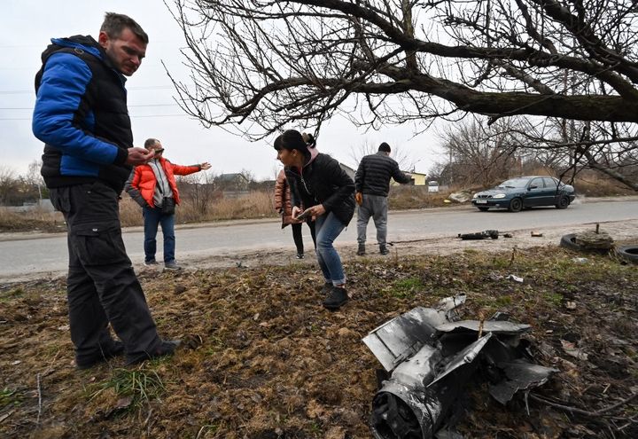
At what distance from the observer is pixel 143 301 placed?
2.37m

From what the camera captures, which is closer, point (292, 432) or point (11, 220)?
point (292, 432)

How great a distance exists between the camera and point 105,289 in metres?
2.18

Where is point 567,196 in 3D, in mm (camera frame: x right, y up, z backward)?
(11165, 1035, -15805)

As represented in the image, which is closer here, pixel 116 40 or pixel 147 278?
pixel 116 40

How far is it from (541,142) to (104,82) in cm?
335

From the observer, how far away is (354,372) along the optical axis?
7.45 feet

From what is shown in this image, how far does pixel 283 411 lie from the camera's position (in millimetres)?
1951

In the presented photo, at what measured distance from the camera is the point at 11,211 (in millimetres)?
14828

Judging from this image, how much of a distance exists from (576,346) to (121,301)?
316 cm

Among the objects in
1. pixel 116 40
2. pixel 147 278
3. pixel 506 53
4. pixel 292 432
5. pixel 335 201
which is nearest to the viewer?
pixel 292 432

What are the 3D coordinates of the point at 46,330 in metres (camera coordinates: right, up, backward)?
(-2.43, -0.99, -3.13)

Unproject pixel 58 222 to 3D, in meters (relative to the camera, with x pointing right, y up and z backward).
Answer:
(-10.66, -0.11, -14.38)

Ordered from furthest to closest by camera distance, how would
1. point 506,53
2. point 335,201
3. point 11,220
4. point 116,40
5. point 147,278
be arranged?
point 11,220 → point 147,278 → point 335,201 → point 506,53 → point 116,40

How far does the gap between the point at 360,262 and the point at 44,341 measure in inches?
151

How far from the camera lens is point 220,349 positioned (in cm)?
259

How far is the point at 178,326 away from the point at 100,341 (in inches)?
24.9

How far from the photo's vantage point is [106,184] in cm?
223

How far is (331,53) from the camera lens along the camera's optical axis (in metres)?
2.96

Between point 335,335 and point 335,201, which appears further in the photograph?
point 335,201

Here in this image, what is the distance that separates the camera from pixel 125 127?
7.54 feet

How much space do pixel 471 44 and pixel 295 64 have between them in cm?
144

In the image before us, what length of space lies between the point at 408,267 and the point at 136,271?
4.02 metres
